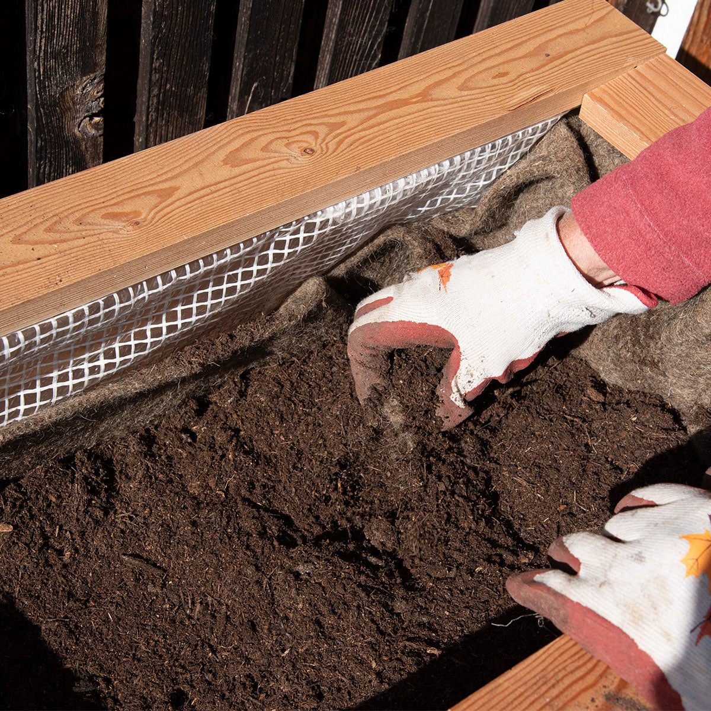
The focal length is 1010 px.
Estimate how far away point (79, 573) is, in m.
0.59
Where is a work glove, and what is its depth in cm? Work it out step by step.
Pixel: (484, 313)
Edge pixels: (349, 358), (648, 294)
Apparent span = sqrt((648 - 349)**2 + (358 - 294)**2) = 306 px
True span ~ 19.0 cm
Depth = focal length * true span / apparent span = 1010 * 19.0 / 306 = 62.7 cm
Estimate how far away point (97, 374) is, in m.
0.60
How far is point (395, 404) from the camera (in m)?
0.64
